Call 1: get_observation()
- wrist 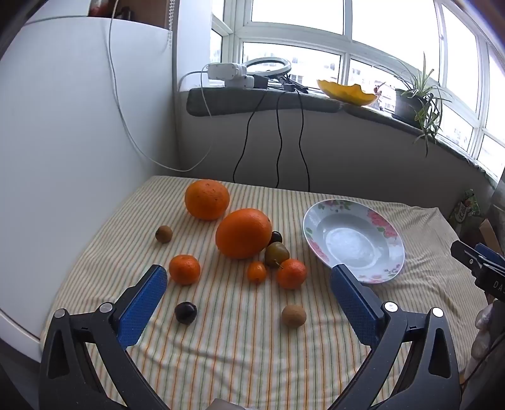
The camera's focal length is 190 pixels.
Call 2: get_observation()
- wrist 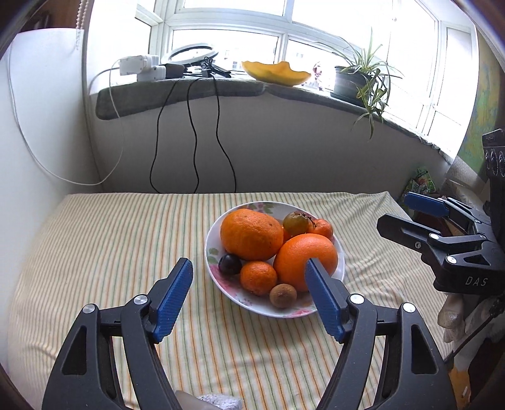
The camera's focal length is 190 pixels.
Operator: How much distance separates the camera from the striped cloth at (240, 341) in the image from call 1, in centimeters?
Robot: 17
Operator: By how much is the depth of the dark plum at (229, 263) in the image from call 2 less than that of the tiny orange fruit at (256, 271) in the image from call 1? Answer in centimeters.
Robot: 3
